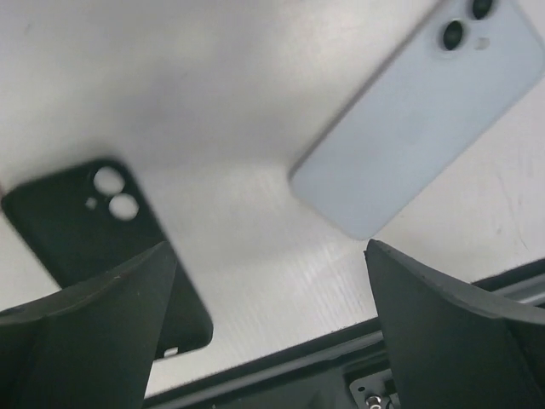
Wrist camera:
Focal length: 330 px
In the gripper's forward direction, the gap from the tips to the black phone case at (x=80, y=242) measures 33 millimetres.
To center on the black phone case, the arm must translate left.
